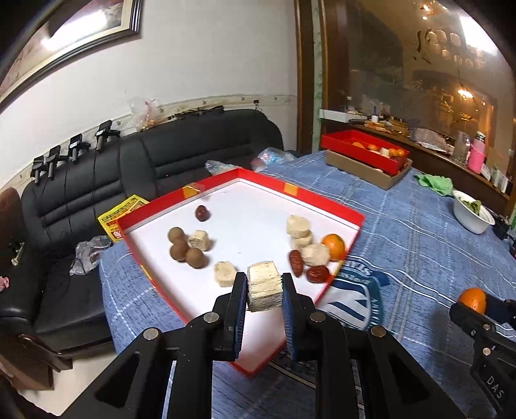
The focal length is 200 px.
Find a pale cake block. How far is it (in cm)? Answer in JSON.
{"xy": [263, 286], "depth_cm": 10.2}
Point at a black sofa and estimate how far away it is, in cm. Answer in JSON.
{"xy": [193, 145], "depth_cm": 102.0}
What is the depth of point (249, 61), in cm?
109.5
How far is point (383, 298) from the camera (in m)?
0.18
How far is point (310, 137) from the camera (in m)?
1.41
